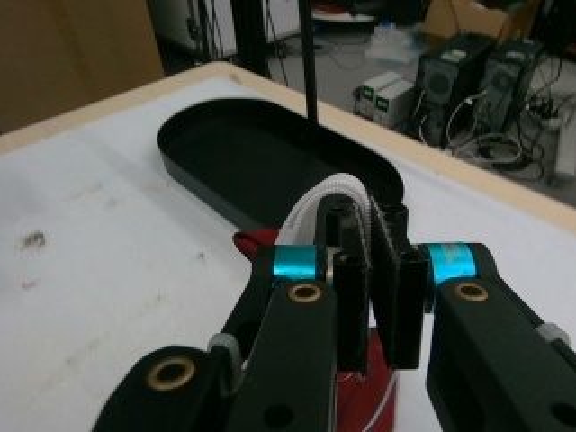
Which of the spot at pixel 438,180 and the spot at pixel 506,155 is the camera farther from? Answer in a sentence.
Between the spot at pixel 438,180 and the spot at pixel 506,155, the one lying at greater depth is the spot at pixel 506,155.

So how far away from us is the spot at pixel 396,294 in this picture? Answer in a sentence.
From the viewpoint of this photo, the spot at pixel 396,294 is 81 mm away.

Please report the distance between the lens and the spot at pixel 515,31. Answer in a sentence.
The distance from the camera to the spot at pixel 515,31 comes out to 2154 mm.

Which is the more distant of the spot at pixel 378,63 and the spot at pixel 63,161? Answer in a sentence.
Of the spot at pixel 378,63 and the spot at pixel 63,161, the one sitting further away is the spot at pixel 378,63.

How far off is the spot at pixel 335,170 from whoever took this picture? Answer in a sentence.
The range from the camera to the spot at pixel 335,170 is 431 mm.

